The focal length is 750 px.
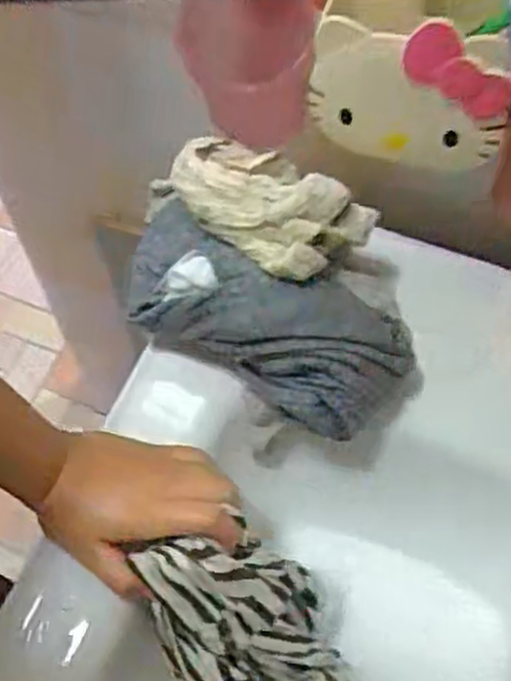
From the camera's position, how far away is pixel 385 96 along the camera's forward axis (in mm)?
490

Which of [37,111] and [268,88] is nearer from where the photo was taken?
[268,88]

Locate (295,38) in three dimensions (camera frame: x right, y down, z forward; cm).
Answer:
(2.4, -18.4, 47.5)

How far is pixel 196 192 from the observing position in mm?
501

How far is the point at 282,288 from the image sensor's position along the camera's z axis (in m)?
0.487

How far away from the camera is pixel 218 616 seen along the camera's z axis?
1.529 ft

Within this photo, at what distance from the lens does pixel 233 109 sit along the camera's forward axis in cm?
55.5

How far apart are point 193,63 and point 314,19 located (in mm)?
110

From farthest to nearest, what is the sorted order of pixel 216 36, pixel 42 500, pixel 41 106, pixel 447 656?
pixel 41 106 → pixel 447 656 → pixel 216 36 → pixel 42 500

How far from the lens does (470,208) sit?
0.545 meters

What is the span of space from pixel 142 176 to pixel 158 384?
20.9 centimetres

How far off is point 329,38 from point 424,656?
0.446 metres

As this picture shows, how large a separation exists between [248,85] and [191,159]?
0.257 ft

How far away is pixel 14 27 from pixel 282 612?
480 millimetres

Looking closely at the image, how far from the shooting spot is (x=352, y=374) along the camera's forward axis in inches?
19.77

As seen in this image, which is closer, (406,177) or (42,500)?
(42,500)

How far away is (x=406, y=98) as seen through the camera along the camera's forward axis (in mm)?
485

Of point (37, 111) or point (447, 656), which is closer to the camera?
point (447, 656)

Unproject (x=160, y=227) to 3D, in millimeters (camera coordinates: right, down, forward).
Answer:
(-67, -79, 529)

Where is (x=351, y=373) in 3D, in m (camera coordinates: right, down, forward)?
(0.064, 0.023, 0.502)

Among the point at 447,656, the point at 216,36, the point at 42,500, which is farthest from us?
the point at 447,656

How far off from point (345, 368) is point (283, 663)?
201 mm

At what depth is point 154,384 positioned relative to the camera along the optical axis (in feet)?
2.040
